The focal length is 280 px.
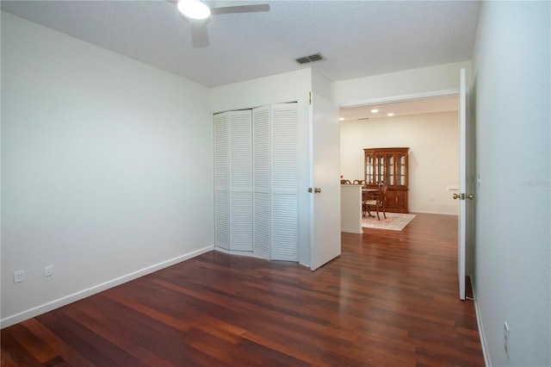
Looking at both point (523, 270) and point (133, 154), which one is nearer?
point (523, 270)

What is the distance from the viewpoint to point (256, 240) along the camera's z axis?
4047 mm

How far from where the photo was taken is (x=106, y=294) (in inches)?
112

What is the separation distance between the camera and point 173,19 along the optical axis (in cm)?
239

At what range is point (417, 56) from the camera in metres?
3.12

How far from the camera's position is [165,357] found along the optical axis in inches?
72.7

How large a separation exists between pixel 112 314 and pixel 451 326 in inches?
110

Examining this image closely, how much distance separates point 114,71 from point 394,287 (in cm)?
379

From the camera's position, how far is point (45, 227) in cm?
250

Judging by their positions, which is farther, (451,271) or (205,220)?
(205,220)

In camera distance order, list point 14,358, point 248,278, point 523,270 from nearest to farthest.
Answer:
point 523,270, point 14,358, point 248,278

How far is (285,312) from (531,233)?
1.91 metres

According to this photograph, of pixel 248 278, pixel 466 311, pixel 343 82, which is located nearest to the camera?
pixel 466 311

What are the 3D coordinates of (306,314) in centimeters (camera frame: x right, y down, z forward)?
(27, 112, 236)

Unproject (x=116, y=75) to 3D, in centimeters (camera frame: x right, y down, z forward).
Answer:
(-174, -119, 304)

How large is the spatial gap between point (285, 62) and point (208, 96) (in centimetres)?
153

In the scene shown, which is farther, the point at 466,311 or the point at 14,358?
the point at 466,311

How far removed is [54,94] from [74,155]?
1.88 ft

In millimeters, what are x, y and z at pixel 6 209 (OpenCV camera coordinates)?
(-2201, 215, 2266)

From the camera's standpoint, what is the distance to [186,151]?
3.92 metres

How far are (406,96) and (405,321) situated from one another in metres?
2.65

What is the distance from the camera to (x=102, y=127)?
9.55ft

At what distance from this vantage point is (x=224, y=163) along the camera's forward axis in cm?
427
